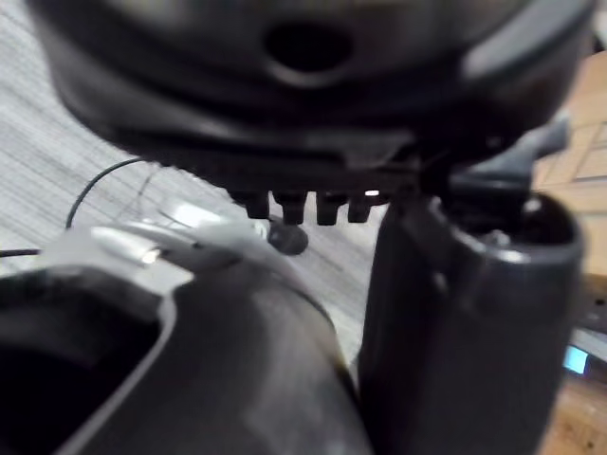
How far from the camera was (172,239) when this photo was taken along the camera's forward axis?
0.349 feet

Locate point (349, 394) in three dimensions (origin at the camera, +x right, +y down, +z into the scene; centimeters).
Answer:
(0.8, 3.6, 6.8)

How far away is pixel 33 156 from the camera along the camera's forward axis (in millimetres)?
447

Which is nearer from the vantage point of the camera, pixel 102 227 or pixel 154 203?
pixel 102 227

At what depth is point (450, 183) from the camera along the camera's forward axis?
60mm

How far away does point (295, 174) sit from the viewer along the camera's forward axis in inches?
2.46

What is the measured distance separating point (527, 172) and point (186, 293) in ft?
0.248

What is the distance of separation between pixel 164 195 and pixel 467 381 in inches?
22.39

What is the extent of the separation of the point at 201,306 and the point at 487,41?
70mm

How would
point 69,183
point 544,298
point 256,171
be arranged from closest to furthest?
point 544,298
point 256,171
point 69,183

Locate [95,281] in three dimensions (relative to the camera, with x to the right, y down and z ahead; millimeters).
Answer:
(-52, 9, 66)

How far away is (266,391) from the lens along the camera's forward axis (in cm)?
5.2

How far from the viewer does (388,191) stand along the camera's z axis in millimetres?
67

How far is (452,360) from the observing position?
0.046 metres

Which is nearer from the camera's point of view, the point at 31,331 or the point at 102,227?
the point at 31,331

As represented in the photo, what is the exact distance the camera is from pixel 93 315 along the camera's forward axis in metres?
0.061

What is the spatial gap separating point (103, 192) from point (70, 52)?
55.8 centimetres

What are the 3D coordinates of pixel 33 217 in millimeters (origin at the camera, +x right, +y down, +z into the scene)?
(-467, -43, 463)

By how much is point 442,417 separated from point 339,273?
574 mm

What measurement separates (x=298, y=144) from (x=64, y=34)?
0.120 feet

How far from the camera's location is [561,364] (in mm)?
44

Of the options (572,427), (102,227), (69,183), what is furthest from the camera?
(69,183)
